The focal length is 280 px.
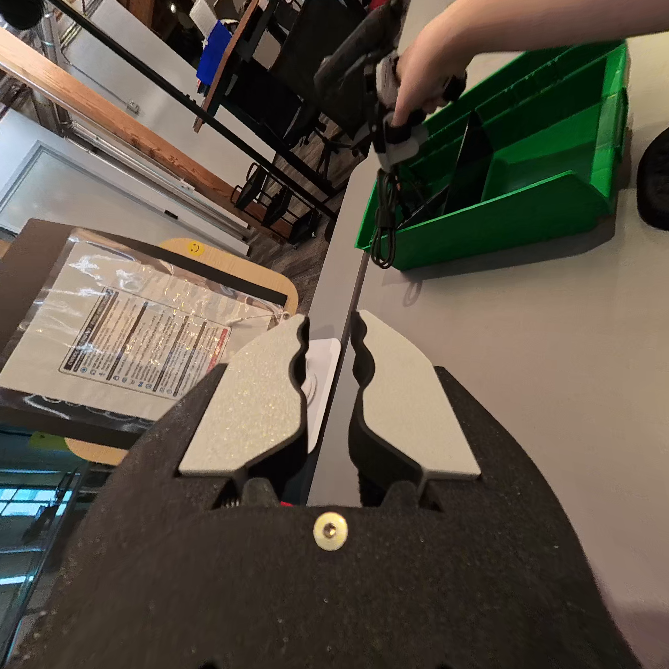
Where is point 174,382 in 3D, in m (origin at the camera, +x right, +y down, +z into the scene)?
(-0.231, 0.069, 0.406)

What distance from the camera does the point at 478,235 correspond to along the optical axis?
0.352m

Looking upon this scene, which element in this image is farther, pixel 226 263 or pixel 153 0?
pixel 153 0

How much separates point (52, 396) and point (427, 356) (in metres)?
0.490

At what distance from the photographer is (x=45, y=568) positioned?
353.2 cm

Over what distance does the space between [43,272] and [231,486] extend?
536 millimetres

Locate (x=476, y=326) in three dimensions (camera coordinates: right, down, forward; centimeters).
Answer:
(18.1, -1.0, 35.9)

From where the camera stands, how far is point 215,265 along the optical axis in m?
0.459

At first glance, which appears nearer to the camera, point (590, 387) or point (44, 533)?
point (590, 387)

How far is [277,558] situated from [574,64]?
1.728ft

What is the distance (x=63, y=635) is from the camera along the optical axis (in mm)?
40

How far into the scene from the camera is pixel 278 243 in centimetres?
343.7

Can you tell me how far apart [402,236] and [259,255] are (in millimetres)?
3880

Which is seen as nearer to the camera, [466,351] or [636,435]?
[636,435]

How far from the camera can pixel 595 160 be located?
10.85 inches

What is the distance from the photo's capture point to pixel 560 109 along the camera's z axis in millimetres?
361

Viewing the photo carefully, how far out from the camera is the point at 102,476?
3.424 metres
